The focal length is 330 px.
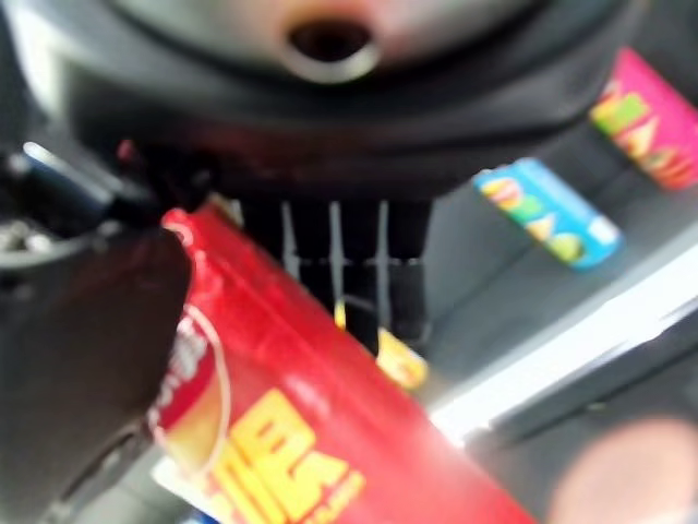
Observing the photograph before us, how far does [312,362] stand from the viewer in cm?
8.7

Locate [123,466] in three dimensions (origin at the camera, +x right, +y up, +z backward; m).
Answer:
(-0.060, -0.051, -0.087)

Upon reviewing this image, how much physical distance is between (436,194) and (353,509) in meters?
0.080

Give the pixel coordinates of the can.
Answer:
[328,438]

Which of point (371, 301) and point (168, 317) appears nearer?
point (168, 317)

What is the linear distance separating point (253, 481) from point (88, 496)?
0.041m

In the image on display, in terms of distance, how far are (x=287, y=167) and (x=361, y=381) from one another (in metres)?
0.059

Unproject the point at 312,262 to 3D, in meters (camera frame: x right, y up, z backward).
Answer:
(-0.013, 0.004, -0.125)

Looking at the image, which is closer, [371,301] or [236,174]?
[236,174]

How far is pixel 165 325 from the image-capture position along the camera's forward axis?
0.070 meters

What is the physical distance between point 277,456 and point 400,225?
0.260 feet

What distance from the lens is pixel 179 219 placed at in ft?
0.275

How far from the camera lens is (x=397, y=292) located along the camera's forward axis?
0.403ft

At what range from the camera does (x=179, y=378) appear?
85 mm

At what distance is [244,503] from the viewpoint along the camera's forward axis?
0.269 feet

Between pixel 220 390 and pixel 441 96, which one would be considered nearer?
pixel 441 96

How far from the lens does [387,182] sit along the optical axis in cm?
7.4

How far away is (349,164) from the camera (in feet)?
0.208
